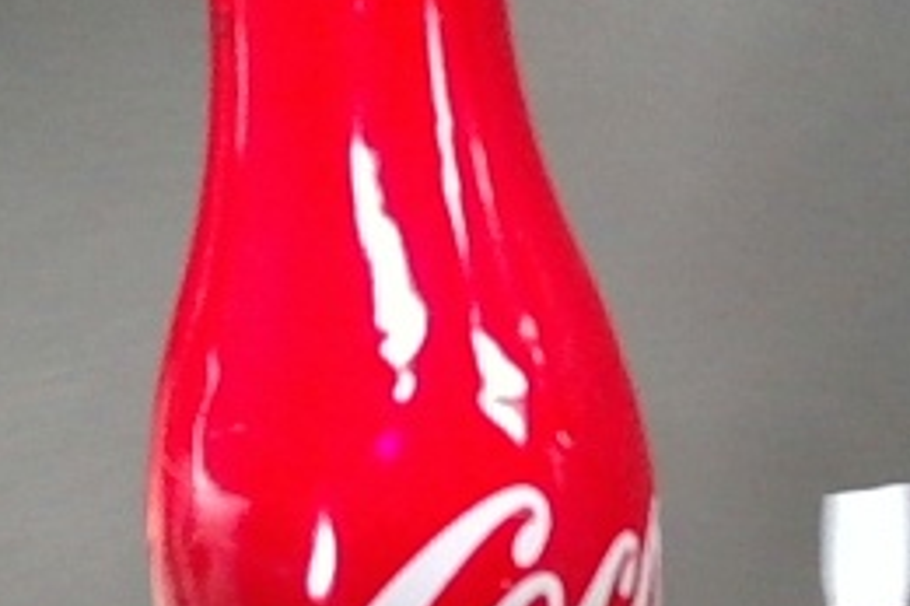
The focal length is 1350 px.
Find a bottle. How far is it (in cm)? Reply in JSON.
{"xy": [404, 506], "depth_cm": 10.9}
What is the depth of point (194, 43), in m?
0.295
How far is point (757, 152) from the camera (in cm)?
29.5
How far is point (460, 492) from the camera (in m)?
0.109
